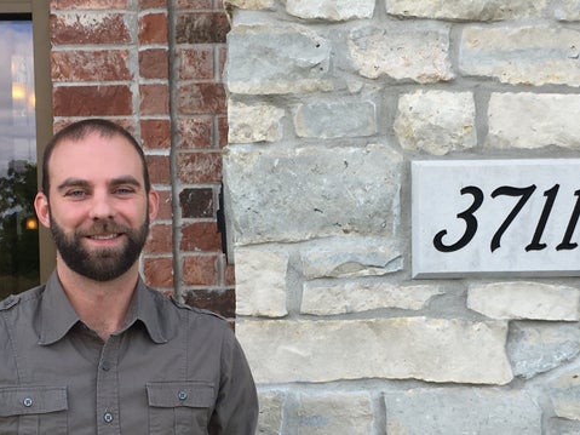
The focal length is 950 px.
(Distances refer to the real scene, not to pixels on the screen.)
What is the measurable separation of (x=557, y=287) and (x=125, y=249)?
116cm

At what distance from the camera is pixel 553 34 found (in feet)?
7.88

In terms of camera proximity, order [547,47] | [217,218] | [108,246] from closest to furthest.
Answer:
[108,246] → [547,47] → [217,218]

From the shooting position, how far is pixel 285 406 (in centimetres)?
247

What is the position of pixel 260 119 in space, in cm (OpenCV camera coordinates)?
(-7, -25, 246)

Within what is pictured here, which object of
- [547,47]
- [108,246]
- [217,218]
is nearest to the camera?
[108,246]

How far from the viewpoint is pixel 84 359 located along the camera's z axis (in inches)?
72.0

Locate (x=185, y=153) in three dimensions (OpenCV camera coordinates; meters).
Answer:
(-0.34, -0.21, 3.13)

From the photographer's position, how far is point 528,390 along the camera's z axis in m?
2.43

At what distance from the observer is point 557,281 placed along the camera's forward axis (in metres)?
2.42

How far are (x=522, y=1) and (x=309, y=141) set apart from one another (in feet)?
2.12

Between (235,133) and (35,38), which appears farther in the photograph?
(35,38)

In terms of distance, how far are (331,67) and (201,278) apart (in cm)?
101

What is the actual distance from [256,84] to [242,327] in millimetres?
629

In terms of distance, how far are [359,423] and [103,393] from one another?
0.88 m

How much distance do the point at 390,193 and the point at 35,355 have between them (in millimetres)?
1009

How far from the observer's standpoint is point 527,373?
243 cm

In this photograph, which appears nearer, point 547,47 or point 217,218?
point 547,47

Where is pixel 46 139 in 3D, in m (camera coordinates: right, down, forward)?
(-0.85, -0.27, 3.37)

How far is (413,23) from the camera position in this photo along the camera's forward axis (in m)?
2.42

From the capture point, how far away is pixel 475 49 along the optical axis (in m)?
2.42

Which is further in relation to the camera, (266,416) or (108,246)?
(266,416)

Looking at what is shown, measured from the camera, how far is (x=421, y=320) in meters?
2.43
